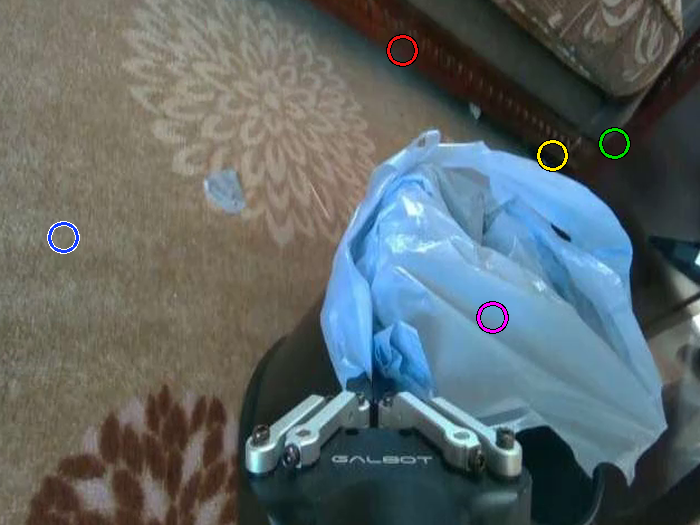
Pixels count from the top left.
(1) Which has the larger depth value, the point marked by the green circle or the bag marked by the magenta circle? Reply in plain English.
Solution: Measured from the camera, the farther of the point marked by the green circle and the bag marked by the magenta circle is the point marked by the green circle.
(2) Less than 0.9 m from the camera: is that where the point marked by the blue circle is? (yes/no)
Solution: yes
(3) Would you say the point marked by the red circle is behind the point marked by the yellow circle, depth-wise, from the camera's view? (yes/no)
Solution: no
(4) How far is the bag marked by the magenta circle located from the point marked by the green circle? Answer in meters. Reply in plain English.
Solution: Between the bag marked by the magenta circle and the point marked by the green circle, the distance is 0.561 m.
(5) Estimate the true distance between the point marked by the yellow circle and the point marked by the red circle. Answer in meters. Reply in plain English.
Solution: distance from the point marked by the yellow circle to the point marked by the red circle is roughly 0.676 m
